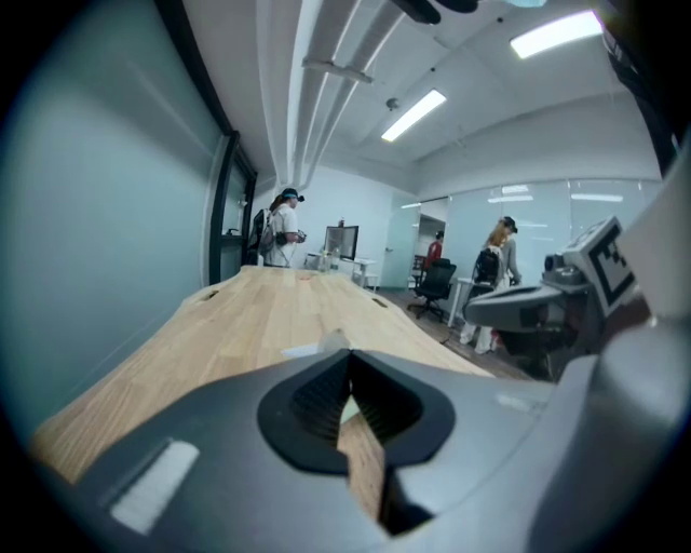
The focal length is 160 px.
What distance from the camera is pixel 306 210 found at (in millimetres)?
2968

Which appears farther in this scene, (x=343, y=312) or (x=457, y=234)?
(x=457, y=234)

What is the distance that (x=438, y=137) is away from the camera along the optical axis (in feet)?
8.15

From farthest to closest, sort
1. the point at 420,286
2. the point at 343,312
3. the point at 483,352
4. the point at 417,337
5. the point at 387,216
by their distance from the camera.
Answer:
the point at 387,216 > the point at 420,286 > the point at 483,352 > the point at 343,312 > the point at 417,337

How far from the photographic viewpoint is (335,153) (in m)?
2.94

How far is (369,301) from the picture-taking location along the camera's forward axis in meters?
0.70

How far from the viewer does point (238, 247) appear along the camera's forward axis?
1753 mm

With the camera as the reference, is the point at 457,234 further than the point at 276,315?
Yes

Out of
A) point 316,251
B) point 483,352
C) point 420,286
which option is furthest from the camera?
point 316,251

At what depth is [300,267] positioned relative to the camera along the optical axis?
10.227 ft

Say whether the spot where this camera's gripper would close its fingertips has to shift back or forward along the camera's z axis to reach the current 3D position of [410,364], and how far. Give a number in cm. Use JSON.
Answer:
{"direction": "back", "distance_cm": 3.4}

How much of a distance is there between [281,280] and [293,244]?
904 millimetres

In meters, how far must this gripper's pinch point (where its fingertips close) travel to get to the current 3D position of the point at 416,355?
0.31

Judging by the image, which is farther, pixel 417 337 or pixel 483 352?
pixel 483 352

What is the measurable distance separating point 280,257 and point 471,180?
3.57 meters

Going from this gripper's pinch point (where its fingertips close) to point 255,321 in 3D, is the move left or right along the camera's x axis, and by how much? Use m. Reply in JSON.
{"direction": "left", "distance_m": 0.258}

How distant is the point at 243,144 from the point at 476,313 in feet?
5.95

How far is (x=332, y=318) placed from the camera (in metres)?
0.49

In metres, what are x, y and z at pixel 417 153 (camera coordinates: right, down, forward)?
(1.656, -2.838, 3.233)

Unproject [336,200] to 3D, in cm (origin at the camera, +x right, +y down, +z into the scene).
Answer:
(-24.5, -145.1, 313.4)

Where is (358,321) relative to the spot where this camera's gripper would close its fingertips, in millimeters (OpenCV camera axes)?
(25, 103, 385)

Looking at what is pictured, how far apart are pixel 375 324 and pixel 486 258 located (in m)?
1.79

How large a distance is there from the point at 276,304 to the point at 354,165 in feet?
11.67

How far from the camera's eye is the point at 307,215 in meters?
2.99

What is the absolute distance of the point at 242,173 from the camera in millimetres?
1445

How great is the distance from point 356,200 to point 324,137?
2.01 metres

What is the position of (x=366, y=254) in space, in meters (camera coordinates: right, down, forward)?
(0.404, -0.386, 3.577)
